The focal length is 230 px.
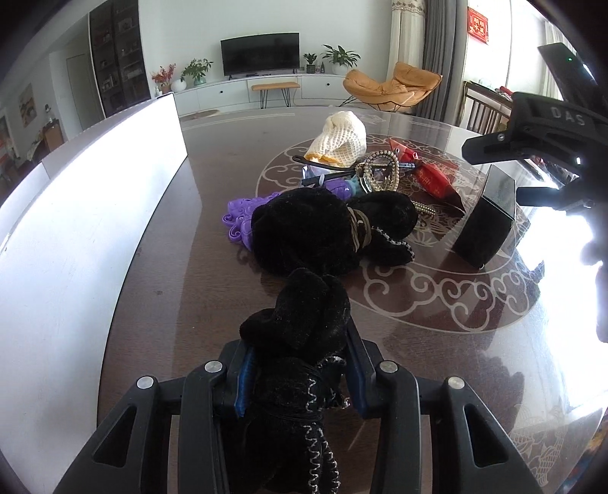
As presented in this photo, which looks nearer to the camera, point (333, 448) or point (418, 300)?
point (333, 448)

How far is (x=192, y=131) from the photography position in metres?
0.369

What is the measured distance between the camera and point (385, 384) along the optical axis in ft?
0.219

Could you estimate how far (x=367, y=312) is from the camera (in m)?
0.134

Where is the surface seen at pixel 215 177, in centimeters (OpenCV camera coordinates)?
(-9.1, -9.5, 23.6)

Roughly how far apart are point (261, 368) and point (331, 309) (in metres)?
0.037

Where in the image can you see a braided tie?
(360, 229)

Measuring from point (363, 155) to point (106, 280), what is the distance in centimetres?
28.0

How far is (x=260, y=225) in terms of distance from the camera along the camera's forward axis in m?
0.128

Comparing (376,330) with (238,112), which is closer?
(376,330)

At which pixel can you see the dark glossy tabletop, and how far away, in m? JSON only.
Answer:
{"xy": [182, 266], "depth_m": 0.158}

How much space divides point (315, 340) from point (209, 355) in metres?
0.069

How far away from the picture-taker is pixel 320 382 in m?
0.078

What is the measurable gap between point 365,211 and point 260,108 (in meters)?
2.717

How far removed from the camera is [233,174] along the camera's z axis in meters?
0.238

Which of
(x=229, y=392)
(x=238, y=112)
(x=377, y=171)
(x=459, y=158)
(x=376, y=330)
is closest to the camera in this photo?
(x=229, y=392)

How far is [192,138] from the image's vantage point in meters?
0.337

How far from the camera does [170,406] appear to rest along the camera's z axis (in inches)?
2.47

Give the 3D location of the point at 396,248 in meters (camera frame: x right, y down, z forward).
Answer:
(0.062, -0.009, 0.137)
